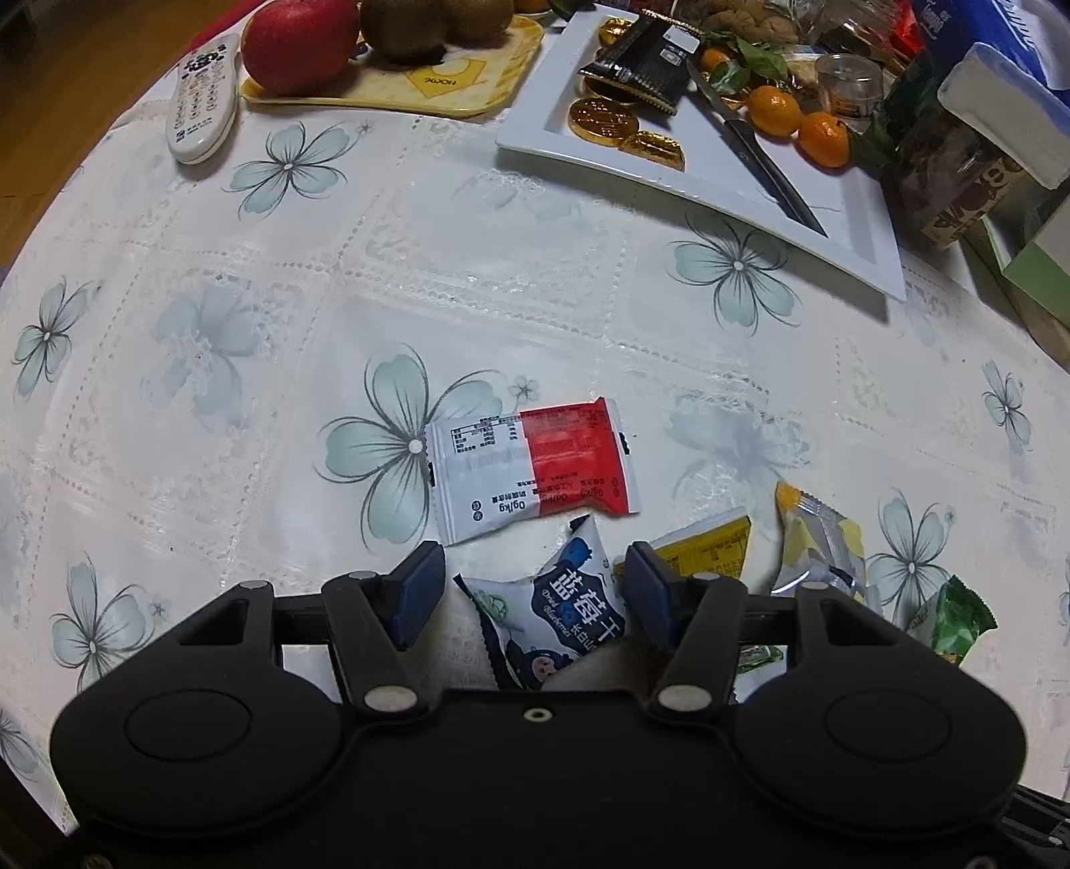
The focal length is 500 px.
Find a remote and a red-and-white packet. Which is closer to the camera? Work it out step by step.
Remote: at (202, 100), depth ≈ 20.8 cm
Red-and-white packet: at (533, 461), depth ≈ 18.4 cm
Depths: 18.4 < 20.8
Answer: red-and-white packet
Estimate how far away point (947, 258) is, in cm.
28.1
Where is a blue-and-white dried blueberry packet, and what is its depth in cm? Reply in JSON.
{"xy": [560, 615], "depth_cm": 15.4}
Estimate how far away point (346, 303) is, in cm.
20.5
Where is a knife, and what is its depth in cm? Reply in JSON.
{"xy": [754, 151], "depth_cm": 25.0}
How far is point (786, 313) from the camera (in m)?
0.234
